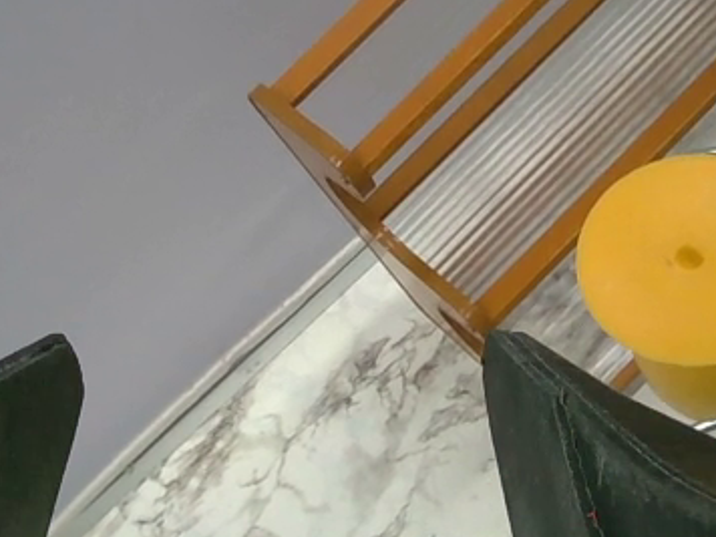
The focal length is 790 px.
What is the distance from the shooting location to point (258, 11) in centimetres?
58.1

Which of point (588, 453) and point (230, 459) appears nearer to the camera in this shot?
point (588, 453)

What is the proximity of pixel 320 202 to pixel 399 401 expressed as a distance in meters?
0.195

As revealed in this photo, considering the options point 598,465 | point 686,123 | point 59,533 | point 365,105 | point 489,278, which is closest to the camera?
point 598,465

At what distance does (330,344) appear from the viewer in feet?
2.399

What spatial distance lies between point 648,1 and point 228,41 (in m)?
0.422

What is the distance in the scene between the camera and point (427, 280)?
0.508m

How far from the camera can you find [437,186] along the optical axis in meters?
0.756

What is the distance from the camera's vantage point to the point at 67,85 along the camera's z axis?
1.735 ft

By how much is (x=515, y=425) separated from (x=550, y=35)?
0.506 m

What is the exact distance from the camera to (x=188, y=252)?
2.220ft

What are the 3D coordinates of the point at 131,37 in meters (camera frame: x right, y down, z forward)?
(-0.157, -0.161, 0.536)

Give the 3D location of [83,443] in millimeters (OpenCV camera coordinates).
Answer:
(-260, 165, 736)

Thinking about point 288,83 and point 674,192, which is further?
point 288,83

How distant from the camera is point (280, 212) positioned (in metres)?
0.710

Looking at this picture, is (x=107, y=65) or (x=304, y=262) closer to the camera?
(x=107, y=65)

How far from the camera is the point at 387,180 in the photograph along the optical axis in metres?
0.578

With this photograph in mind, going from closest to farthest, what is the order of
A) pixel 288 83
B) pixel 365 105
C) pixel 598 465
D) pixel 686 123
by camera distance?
pixel 598 465 → pixel 288 83 → pixel 686 123 → pixel 365 105

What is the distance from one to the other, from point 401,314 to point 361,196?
1.005 ft

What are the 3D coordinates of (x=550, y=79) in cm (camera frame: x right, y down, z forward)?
(18.4, -18.2, 76.3)

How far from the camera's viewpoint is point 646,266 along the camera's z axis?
282 mm

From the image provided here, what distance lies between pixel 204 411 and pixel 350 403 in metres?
0.157

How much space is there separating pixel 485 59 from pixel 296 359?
0.395m
